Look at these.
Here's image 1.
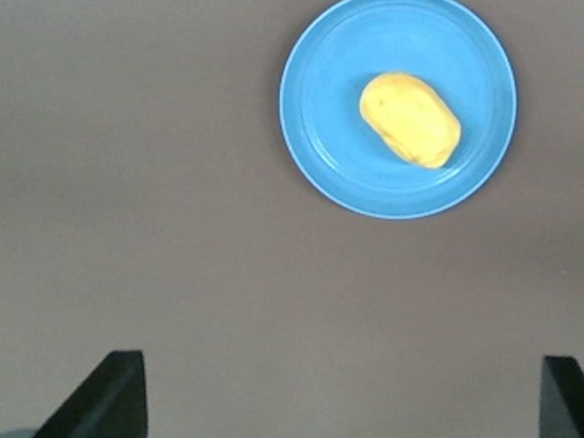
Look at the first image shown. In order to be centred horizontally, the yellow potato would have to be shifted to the left.
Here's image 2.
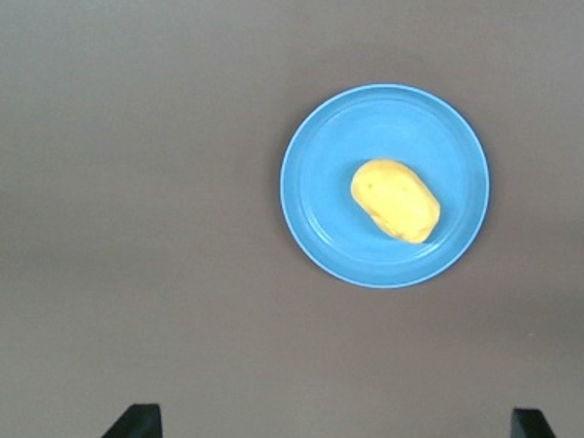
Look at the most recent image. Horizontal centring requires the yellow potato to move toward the left.
